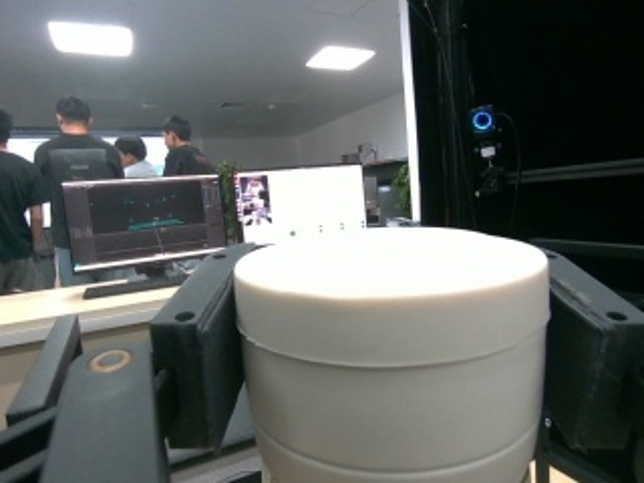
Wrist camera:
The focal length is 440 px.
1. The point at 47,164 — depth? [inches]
108.2 inches
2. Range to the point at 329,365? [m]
0.065 metres
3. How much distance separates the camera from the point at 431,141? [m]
1.289 metres
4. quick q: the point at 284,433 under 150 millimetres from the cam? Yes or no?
Yes
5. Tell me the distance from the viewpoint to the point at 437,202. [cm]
132.5 centimetres
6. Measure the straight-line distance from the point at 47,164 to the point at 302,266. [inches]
125.3 inches
